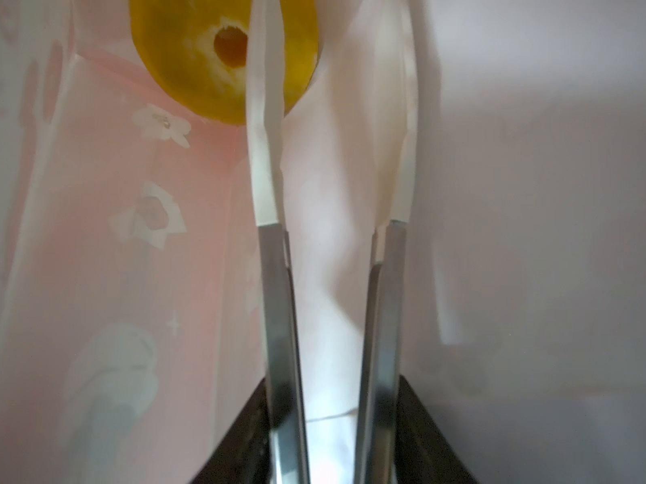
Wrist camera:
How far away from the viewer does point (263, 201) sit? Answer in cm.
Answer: 9.2
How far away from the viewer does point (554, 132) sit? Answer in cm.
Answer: 7.5
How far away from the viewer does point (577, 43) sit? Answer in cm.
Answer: 7.1
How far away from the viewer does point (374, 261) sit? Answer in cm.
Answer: 9.2
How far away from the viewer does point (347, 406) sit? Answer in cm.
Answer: 13.3
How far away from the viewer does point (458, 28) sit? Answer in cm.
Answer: 9.0
